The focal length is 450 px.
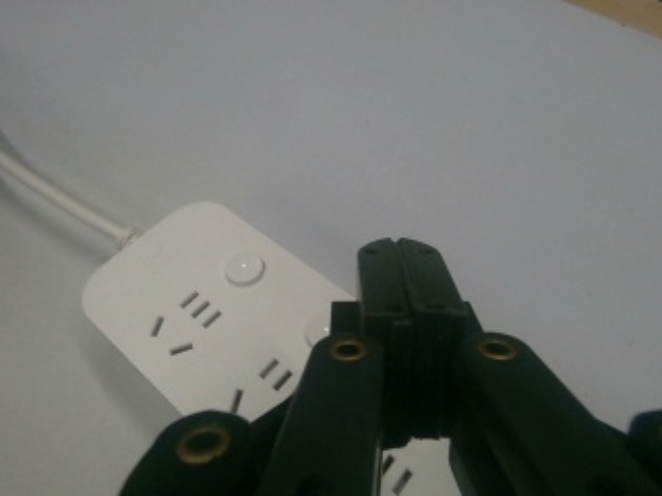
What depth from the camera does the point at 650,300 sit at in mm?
192

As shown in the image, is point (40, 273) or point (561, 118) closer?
point (40, 273)

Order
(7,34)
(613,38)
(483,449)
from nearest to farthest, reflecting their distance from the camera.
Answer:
(483,449) < (613,38) < (7,34)

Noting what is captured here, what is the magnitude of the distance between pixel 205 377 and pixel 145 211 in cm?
11.8

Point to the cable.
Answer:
[23, 176]

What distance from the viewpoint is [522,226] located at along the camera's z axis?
219 millimetres

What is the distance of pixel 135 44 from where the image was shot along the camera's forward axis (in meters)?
0.332

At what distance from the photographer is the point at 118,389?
18.1 centimetres

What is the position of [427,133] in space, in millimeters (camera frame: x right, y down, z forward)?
(56, -67, 261)

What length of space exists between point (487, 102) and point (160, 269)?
0.705 feet

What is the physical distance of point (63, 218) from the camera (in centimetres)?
23.5

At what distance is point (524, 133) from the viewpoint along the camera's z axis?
0.844 feet

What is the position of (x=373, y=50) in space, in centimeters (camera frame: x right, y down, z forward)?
(3.0, -13.9, 31.4)

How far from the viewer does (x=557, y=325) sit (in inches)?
7.38

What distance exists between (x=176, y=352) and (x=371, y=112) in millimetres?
184

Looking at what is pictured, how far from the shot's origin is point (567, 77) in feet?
0.940

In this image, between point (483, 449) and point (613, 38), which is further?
point (613, 38)

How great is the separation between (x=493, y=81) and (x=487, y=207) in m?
0.109

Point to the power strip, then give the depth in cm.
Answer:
(189, 311), 16.5 cm

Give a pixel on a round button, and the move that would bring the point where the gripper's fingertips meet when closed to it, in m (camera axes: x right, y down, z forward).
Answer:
(245, 269), offset (-0.045, 0.002, 0.061)
